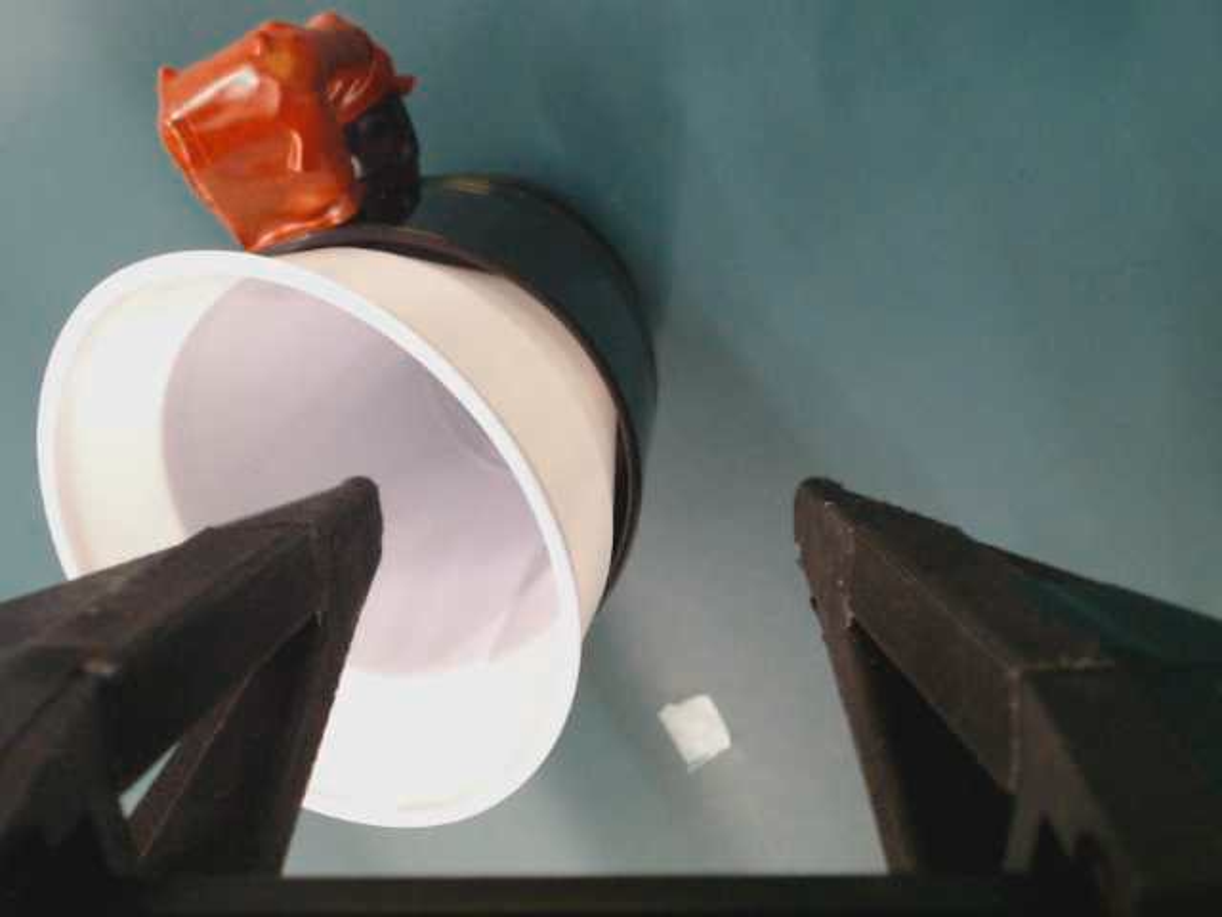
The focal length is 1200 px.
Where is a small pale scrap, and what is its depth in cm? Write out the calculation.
Location: (694, 721)
Endpoints: (674, 741), (721, 715)
Span in the image = sqrt((721 - 674)^2 + (741 - 715)^2) = 54 px
Physical span: about 1.2 cm
Distance = focal length * physical span / span in the image = 1200 * 1.2 / 54 = 26.7 cm
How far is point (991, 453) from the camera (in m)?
0.233
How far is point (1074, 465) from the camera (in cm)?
23.3
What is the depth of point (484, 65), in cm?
21.5
